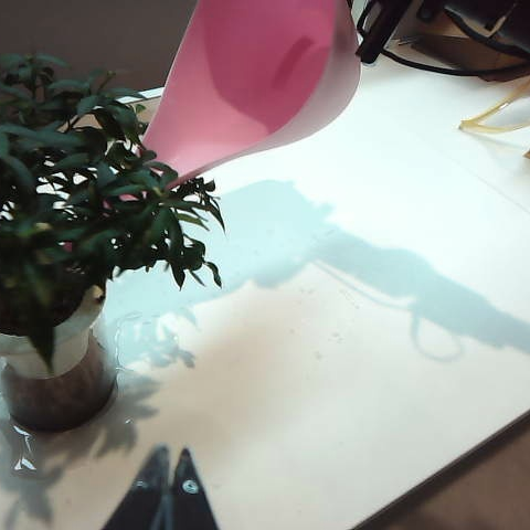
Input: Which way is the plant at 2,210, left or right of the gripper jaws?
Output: Left, that's it.
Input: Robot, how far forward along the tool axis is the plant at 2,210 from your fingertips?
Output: About 15.2 cm, forward only.
